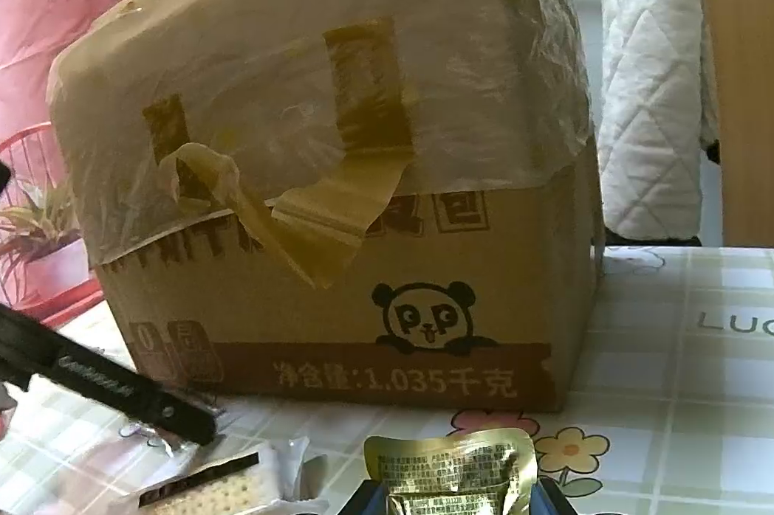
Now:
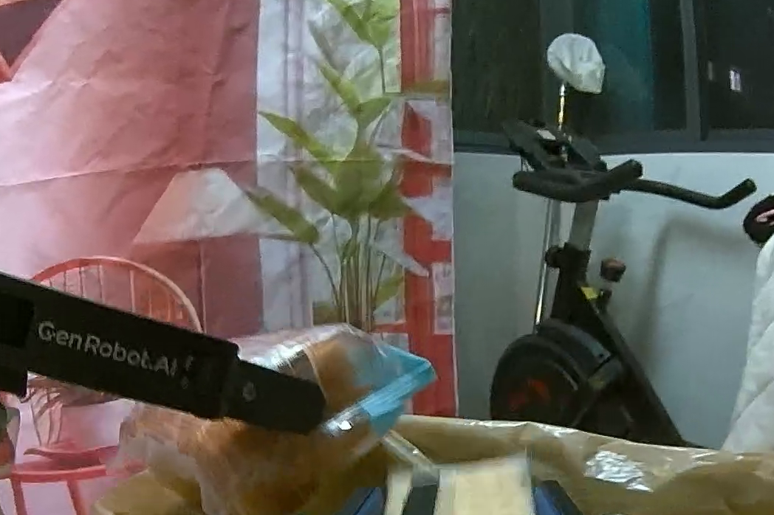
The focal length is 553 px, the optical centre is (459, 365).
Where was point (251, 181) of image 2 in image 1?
hidden
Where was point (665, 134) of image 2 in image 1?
out of view
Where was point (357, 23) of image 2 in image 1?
out of view
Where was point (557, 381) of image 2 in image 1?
hidden
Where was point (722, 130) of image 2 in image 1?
out of view
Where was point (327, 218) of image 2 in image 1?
hidden
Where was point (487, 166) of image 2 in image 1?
out of view
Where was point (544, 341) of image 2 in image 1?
hidden
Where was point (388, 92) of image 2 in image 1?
out of view
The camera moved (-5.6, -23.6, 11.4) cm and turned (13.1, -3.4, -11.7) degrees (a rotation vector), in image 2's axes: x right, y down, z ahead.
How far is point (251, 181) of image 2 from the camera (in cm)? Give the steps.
In image 1: hidden, so can't triangulate
Depth: about 87.1 cm
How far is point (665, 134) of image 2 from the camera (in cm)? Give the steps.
In image 1: out of view, so can't triangulate
Depth: about 135.6 cm
